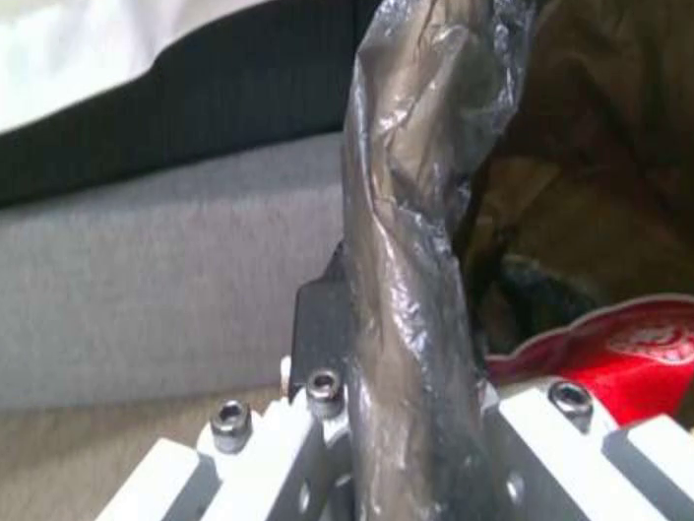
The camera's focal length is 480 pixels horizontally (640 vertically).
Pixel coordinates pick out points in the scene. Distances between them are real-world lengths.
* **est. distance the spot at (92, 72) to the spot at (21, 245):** 5.9 inches.
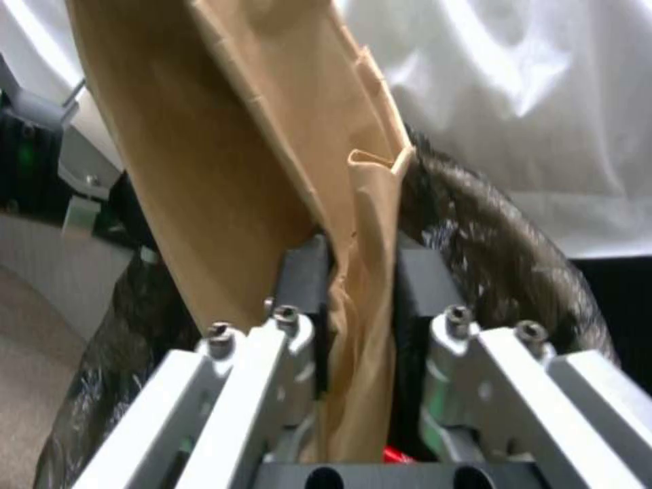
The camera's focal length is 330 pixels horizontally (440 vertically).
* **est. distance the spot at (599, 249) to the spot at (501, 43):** 5.5 inches.
